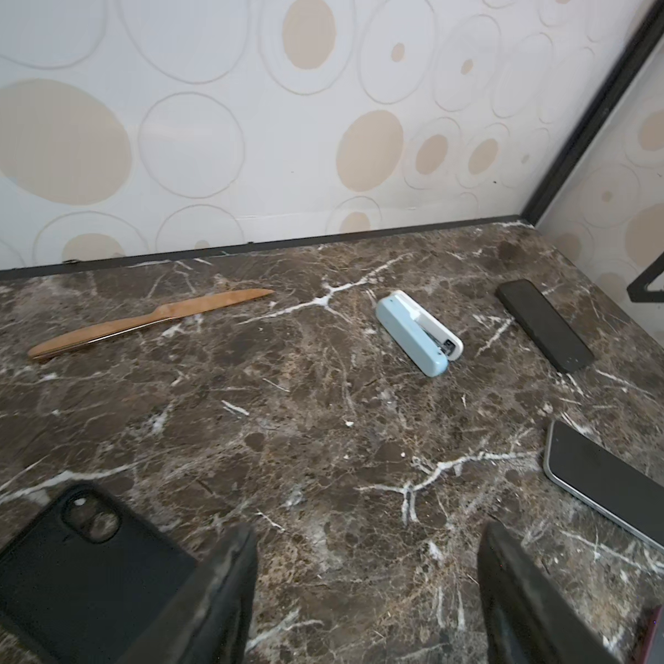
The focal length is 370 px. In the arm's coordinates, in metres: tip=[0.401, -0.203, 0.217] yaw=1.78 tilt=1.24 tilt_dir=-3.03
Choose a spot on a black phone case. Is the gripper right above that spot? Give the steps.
Black phone case: pixel (82, 568)
Spot straight below the gripper: (276, 648)
Offset right in the image ≈ -0.126 m
Offset up in the image ≈ 0.035 m
Image right, in the arm's axes = (cos(yaw), sin(yaw)) = (cos(1.78), sin(1.78)) = (-0.208, 0.978)
Image up, in the arm's axes = (-sin(yaw), cos(yaw)) = (-0.978, -0.208)
Move = offset right × image right + offset up × image up = -0.126 × (-0.208, 0.978) + 0.035 × (-0.978, -0.208) = (-0.008, -0.131) m
Target = tip + move = (0.401, -0.203) + (-0.008, -0.131) = (0.393, -0.334) m
Distance to move = √((-0.008)² + (-0.131)²) = 0.131 m
Lined up (within 0.02 m)? 0.131 ≥ 0.02, so no
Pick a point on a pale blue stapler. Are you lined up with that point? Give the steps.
Pale blue stapler: pixel (417, 333)
Spot straight below the gripper: (276, 648)
Offset right in the image ≈ 0.111 m
Offset up in the image ≈ 0.252 m
Image right, in the arm's axes = (cos(yaw), sin(yaw)) = (cos(1.78), sin(1.78)) = (-0.208, 0.978)
Image up, in the arm's axes = (-sin(yaw), cos(yaw)) = (-0.978, -0.208)
Move = offset right × image right + offset up × image up = 0.111 × (-0.208, 0.978) + 0.252 × (-0.978, -0.208) = (-0.270, 0.056) m
Target = tip + move = (0.401, -0.203) + (-0.270, 0.056) = (0.131, -0.147) m
Distance to move = √((-0.270)² + 0.056²) = 0.276 m
Lined up (within 0.02 m)? 0.276 ≥ 0.02, so no
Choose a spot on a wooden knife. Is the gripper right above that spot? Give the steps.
Wooden knife: pixel (150, 318)
Spot straight below the gripper: (276, 648)
Offset right in the image ≈ -0.154 m
Offset up in the image ≈ 0.228 m
Image right, in the arm's axes = (cos(yaw), sin(yaw)) = (cos(1.78), sin(1.78)) = (-0.208, 0.978)
Image up, in the arm's axes = (-sin(yaw), cos(yaw)) = (-0.978, -0.208)
Move = offset right × image right + offset up × image up = -0.154 × (-0.208, 0.978) + 0.228 × (-0.978, -0.208) = (-0.191, -0.198) m
Target = tip + move = (0.401, -0.203) + (-0.191, -0.198) = (0.210, -0.401) m
Distance to move = √((-0.191)² + (-0.198)²) = 0.275 m
Lined up (within 0.02 m)? 0.275 ≥ 0.02, so no
